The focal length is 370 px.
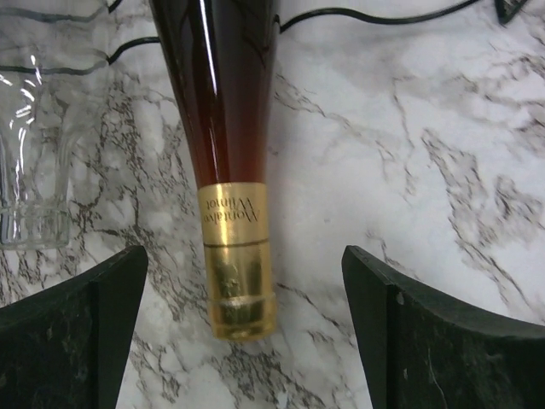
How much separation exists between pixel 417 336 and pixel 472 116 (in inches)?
5.71

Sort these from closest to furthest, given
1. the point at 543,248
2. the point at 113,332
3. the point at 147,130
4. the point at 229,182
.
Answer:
the point at 113,332
the point at 229,182
the point at 543,248
the point at 147,130

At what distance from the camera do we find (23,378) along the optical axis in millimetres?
69

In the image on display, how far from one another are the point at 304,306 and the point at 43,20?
227mm

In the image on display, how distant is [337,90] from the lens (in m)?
0.198

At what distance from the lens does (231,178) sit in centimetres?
14.7

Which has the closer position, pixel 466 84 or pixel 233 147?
pixel 233 147

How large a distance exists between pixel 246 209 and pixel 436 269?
0.330ft

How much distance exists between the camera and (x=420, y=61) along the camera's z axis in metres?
0.195

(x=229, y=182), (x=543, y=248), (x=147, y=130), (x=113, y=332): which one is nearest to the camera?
(x=113, y=332)

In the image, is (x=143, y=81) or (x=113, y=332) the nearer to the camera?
(x=113, y=332)

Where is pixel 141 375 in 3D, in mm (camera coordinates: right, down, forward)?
(-70, 91, 194)

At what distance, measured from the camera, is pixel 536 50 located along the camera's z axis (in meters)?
0.188

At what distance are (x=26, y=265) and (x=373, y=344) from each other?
0.655ft

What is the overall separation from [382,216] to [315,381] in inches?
3.47

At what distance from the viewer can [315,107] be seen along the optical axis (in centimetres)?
19.9

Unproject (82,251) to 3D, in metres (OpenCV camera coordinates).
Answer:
(-0.109, 0.027, 0.206)

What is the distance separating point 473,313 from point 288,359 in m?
0.122

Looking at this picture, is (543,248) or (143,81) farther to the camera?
(143,81)

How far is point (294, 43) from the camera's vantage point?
0.204 m

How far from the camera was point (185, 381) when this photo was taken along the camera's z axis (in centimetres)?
19.1

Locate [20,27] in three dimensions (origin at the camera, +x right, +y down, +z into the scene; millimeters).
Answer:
(-143, -100, 203)

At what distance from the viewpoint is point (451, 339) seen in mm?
69
